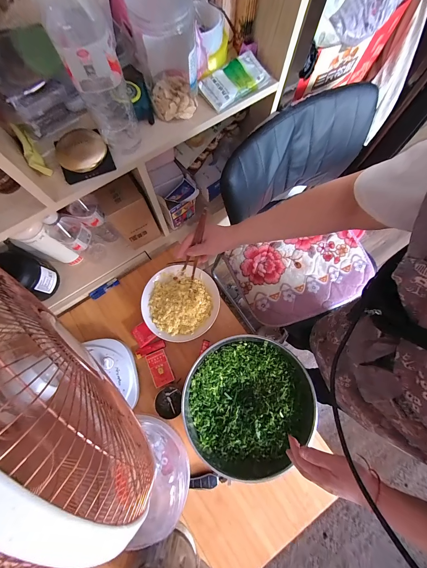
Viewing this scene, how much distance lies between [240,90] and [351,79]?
42.9cm

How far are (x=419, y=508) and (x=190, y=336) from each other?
18.20 inches

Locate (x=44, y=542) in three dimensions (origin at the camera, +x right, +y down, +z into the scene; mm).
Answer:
(-106, 163, 146)

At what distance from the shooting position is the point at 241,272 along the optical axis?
824 mm

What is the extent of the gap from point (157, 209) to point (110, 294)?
0.951 feet

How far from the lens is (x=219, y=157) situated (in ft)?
2.185

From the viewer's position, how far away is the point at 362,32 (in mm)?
469

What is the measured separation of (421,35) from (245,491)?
1201 millimetres

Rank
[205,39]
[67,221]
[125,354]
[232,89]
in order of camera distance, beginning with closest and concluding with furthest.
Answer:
[205,39] < [232,89] < [67,221] < [125,354]

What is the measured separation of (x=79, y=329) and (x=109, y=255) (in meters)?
0.225

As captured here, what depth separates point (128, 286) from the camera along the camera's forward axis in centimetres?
68.0

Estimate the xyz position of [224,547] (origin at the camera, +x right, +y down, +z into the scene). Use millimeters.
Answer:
(26, 626, 550)

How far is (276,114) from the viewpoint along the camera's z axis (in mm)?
498

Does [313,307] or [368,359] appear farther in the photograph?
[313,307]

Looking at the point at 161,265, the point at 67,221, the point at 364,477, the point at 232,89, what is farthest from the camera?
the point at 161,265

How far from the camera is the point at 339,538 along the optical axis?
1071 mm

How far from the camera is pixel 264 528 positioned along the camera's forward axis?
0.554m

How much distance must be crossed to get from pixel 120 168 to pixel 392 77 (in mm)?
786

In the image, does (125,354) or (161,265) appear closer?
(125,354)

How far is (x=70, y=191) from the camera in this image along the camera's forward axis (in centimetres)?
38.2

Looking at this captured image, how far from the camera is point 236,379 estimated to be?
60.9 centimetres

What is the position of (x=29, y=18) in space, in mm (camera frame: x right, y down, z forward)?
(-211, -305, 265)

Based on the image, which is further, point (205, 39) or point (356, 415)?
point (356, 415)
